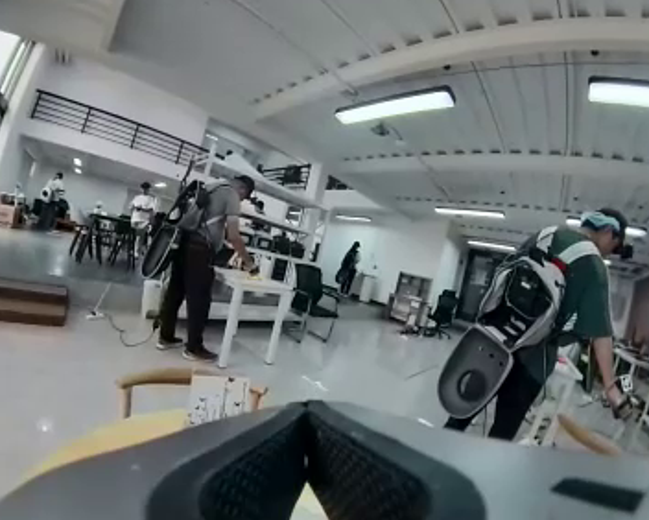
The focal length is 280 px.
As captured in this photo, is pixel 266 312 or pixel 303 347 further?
pixel 266 312

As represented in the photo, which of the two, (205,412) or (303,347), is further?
(303,347)

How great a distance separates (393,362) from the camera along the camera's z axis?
11.244 feet

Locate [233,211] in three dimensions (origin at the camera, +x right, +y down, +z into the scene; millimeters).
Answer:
(-694, -379, 2035)

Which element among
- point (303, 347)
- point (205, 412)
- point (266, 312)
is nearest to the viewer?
point (205, 412)

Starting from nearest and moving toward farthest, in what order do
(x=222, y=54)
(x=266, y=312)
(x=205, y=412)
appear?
(x=205, y=412), (x=222, y=54), (x=266, y=312)

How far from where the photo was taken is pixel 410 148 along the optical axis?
3.769 m

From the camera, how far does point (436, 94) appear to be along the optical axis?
1.951 m

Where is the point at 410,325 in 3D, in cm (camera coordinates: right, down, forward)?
(161.9, 122.1, 506.9)

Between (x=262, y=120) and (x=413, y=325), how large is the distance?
4.314 metres

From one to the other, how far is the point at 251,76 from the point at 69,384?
333.7 cm

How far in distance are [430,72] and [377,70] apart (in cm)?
50.4

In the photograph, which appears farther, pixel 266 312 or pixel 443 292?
pixel 443 292

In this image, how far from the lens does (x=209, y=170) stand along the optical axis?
2621mm

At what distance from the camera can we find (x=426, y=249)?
4.962m

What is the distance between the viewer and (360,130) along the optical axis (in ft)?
11.616

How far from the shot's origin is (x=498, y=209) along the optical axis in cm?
462.7

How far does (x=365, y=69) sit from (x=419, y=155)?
1.916 metres

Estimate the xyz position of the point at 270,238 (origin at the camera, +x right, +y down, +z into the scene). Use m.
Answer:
(-0.697, -0.276, 3.517)

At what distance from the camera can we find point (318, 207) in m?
4.128

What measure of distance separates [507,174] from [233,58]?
381.9cm

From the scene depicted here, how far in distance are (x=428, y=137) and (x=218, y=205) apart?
279.0 cm

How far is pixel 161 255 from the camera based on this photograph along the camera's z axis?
1.855 metres
